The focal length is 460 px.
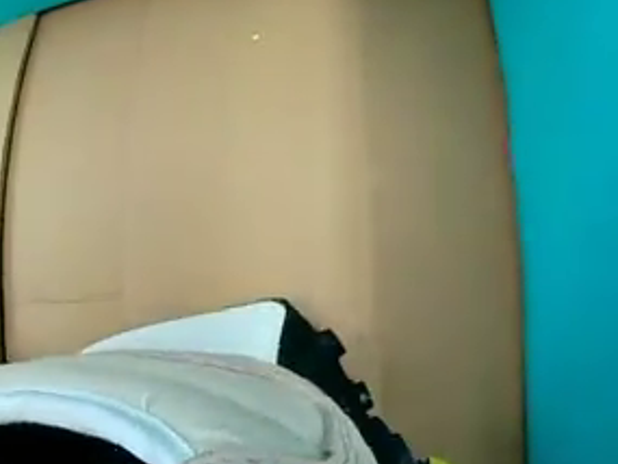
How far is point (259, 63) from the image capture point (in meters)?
0.169

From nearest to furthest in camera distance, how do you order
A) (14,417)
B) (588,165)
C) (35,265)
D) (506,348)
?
(14,417) < (588,165) < (506,348) < (35,265)

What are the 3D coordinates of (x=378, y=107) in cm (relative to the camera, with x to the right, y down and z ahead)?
(2.4, -4.6, 16.3)

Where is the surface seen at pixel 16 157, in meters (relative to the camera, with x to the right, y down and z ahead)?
(-0.134, -0.037, 0.176)

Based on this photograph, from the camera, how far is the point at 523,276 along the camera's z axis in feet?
0.477

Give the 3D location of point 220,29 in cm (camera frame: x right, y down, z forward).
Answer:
(-3.9, -8.3, 17.4)

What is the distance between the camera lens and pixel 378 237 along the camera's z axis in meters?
0.156

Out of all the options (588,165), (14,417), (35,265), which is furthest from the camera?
(35,265)

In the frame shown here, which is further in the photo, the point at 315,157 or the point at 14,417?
the point at 315,157

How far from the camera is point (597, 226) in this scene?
0.098 meters

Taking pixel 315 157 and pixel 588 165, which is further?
pixel 315 157

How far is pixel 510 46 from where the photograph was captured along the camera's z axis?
14.7 centimetres

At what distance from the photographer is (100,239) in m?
0.165

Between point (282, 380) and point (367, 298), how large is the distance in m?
0.071

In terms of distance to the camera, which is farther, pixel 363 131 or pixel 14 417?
pixel 363 131

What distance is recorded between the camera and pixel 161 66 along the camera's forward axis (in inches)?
6.83

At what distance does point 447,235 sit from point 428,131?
39mm

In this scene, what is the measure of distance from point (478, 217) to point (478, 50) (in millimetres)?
69

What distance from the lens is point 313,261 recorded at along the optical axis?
0.513 ft

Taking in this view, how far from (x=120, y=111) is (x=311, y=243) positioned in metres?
0.096

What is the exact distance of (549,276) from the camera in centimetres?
12.6

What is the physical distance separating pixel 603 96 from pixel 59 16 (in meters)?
0.229

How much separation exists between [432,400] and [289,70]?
131 millimetres
